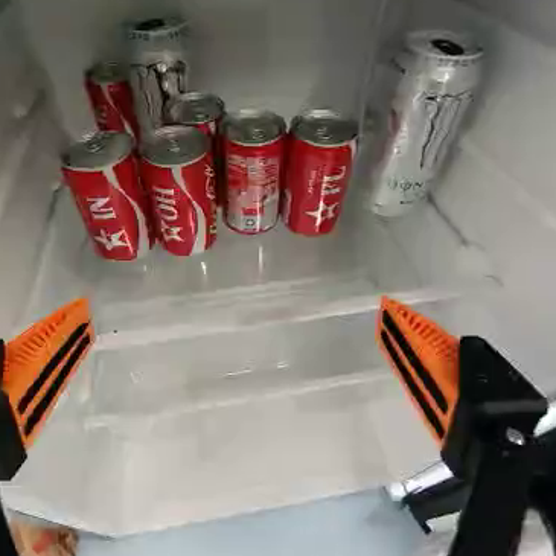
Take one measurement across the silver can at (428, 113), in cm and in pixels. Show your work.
Physical size ≈ 14.3 cm
Endpoints: (412, 205), (444, 31)
Apparent size = √((444 - 412)² + (205 - 31)²) = 177 px
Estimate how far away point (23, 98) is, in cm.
33.6
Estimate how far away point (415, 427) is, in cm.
53.4
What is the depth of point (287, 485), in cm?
50.7
